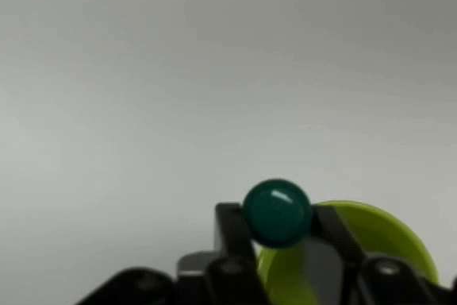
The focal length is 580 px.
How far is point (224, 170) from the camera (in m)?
0.396
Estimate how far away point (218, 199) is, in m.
0.391
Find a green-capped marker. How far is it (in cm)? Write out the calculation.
Location: (275, 204)
Edge pixels: (265, 181), (291, 245)
Apparent size = √((291 - 265)² + (245 - 181)²) = 69 px
True size ≈ 2.0 cm
Distance from the camera = focal length · true size / apparent size = 580 · 2.0 / 69 = 16.8 cm
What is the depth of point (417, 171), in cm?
37.2
